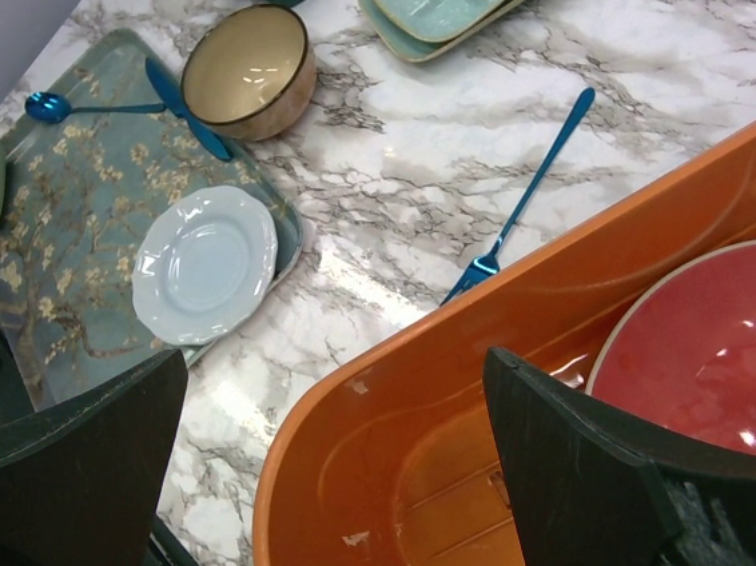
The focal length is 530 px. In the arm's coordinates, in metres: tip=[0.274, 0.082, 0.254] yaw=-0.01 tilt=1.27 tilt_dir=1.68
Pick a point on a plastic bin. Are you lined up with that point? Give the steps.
Plastic bin: pixel (381, 503)
Going straight down, the gripper lands at: (460, 439)
Error right in the image: about -0.045 m
Error up in the image: about -0.039 m
Image right, in the arm's axes = (cos(yaw), sin(yaw)) = (cos(-0.01), sin(-0.01)) = (1.000, -0.010)
Image up, in the arm's axes = (-sin(yaw), cos(yaw)) = (0.010, 1.000)
Move = error right * image right + error up * image up = -0.045 * (1.000, -0.010) + (-0.039) * (0.010, 1.000) = (-0.045, -0.039) m
Goal = tip + move = (0.274, 0.082) + (-0.045, -0.039) = (0.229, 0.043) m
Distance to move = sqrt((-0.045)^2 + (-0.039)^2) = 0.060 m
Lined up (within 0.02 m)? 0.060 >= 0.02, so no
